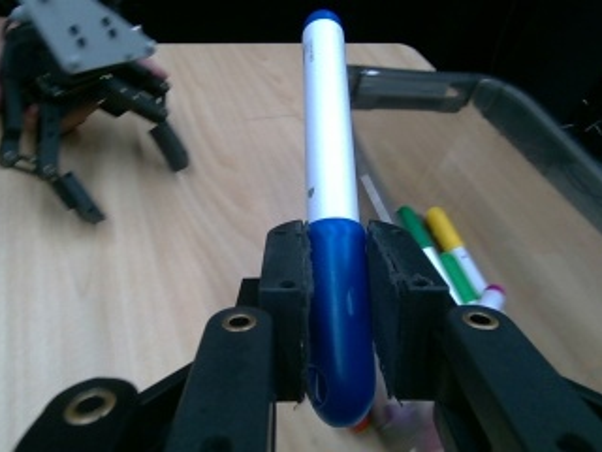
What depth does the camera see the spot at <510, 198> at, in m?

0.31

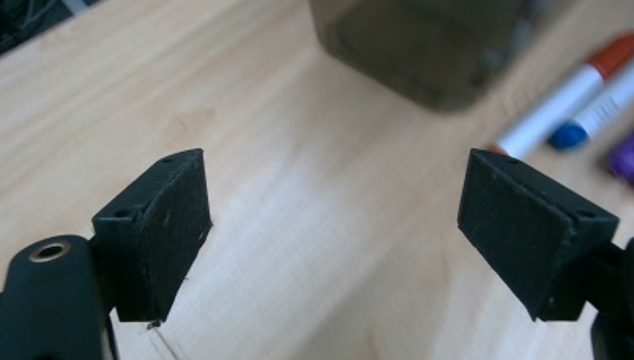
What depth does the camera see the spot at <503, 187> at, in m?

0.07

